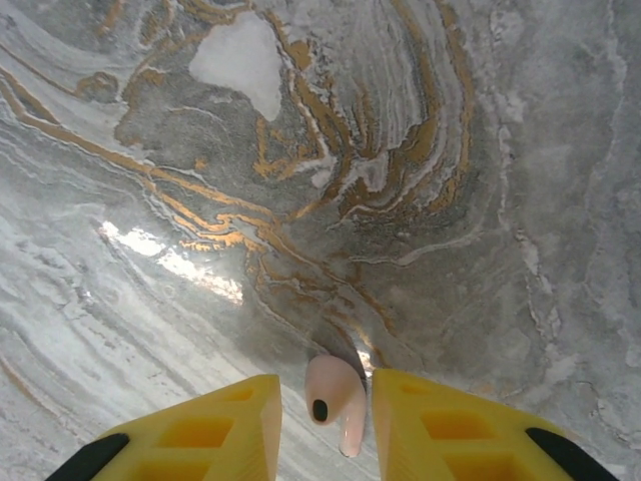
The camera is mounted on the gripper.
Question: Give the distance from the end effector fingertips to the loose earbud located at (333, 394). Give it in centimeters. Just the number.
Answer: 0.2

